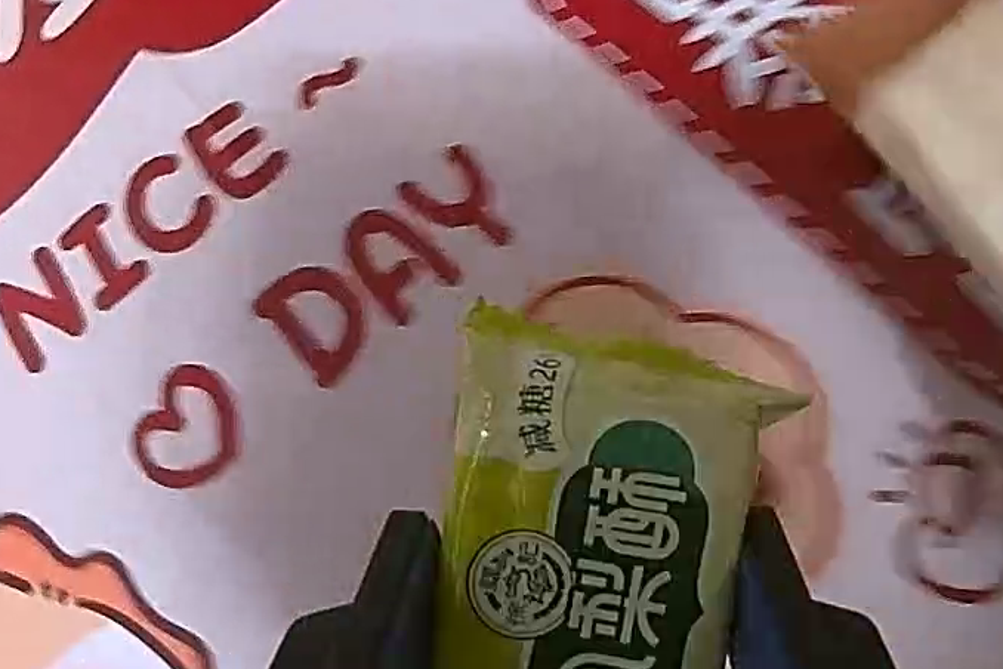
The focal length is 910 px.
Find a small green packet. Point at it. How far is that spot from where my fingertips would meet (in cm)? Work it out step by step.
Where the fingertips would meet: pixel (563, 545), depth ≈ 13.1 cm
Small green packet: pixel (601, 483), depth ≈ 10.8 cm
Forward = object depth - fingertip depth = 10.8 - 13.1 = -2.3 cm
Right of the fingertips ≈ 0.5 cm
Down from the fingertips ≈ -1.4 cm
Straight-line distance = √(forward² + right² + down²) = √((-2.3)² + 0.5² + (-1.4)²) = 2.7 cm
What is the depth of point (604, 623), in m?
0.104
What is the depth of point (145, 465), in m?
0.201
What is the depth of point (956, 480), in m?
0.208
